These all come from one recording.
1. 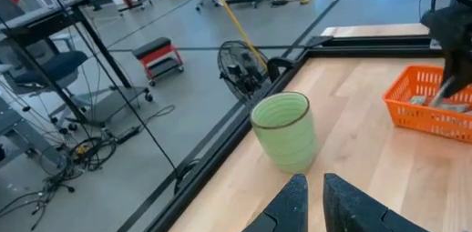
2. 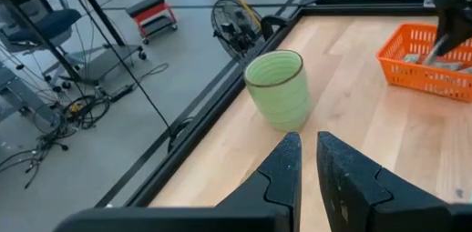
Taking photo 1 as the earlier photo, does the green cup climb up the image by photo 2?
Yes
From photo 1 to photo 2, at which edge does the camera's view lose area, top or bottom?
Top
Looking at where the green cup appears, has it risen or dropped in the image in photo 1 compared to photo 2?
Dropped
